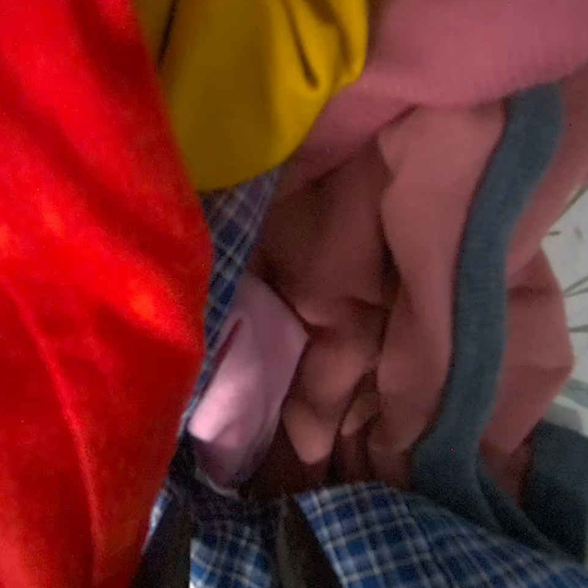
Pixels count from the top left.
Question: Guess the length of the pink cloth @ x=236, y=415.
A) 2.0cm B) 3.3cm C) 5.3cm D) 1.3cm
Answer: C

